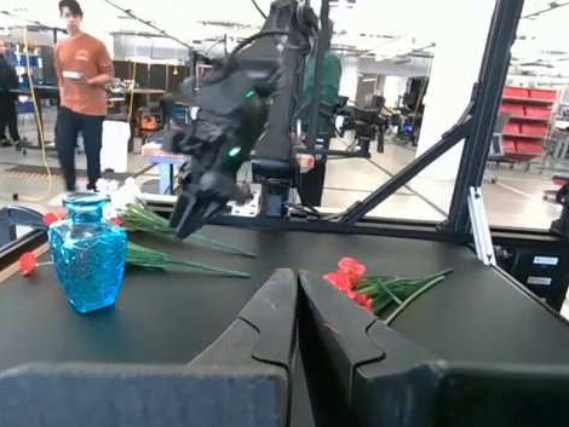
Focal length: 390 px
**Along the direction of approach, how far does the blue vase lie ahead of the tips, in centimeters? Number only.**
29.2

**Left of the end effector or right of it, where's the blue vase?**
left

